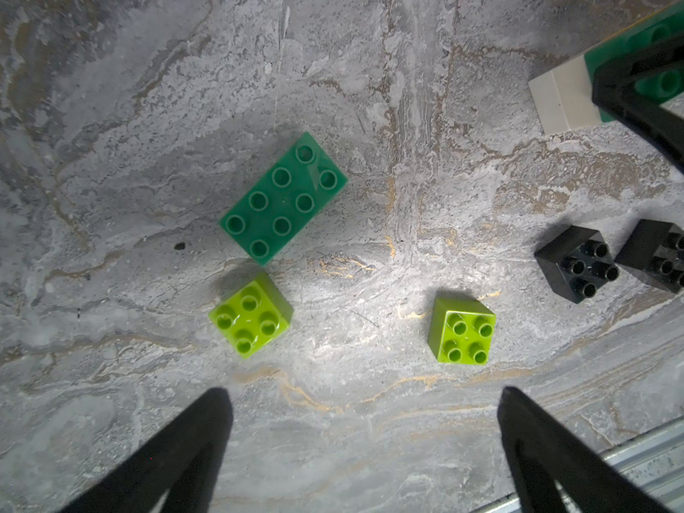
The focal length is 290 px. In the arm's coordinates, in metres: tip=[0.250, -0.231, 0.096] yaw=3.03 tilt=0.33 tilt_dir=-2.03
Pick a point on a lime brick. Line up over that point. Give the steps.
Lime brick: at (461, 330)
Going straight down, the gripper lands at: (349, 306)
Gap right in the image ≈ 0.063 m
Gap up in the image ≈ -0.008 m
Image right, in the arm's axes = (cos(yaw), sin(yaw)) = (cos(3.03), sin(3.03)) = (-0.994, 0.111)
Image up, in the arm's axes = (-sin(yaw), cos(yaw)) = (-0.111, -0.994)
Move = gap right * image right + gap up * image up = 0.063 * (-0.994, 0.111) + (-0.008) * (-0.111, -0.994) = (-0.062, 0.015) m
Target = tip + move = (0.250, -0.231) + (-0.062, 0.015) = (0.188, -0.216) m
Distance to move = sqrt((-0.062)^2 + 0.015^2) = 0.064 m
Lined up to begin with (within 0.02 m)? 0.064 >= 0.02, so no
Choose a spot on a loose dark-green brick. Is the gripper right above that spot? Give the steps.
Loose dark-green brick: at (284, 198)
Going straight down, the gripper lands at: (349, 306)
Gap right in the image ≈ -0.035 m
Gap up in the image ≈ 0.063 m
Image right, in the arm's axes = (cos(yaw), sin(yaw)) = (cos(3.03), sin(3.03)) = (-0.994, 0.111)
Image up, in the arm's axes = (-sin(yaw), cos(yaw)) = (-0.111, -0.994)
Move = gap right * image right + gap up * image up = -0.035 * (-0.994, 0.111) + 0.063 * (-0.111, -0.994) = (0.028, -0.067) m
Target = tip + move = (0.250, -0.231) + (0.028, -0.067) = (0.278, -0.298) m
Distance to move = sqrt(0.028^2 + (-0.067)^2) = 0.073 m
Lined up (within 0.02 m)? 0.073 >= 0.02, so no
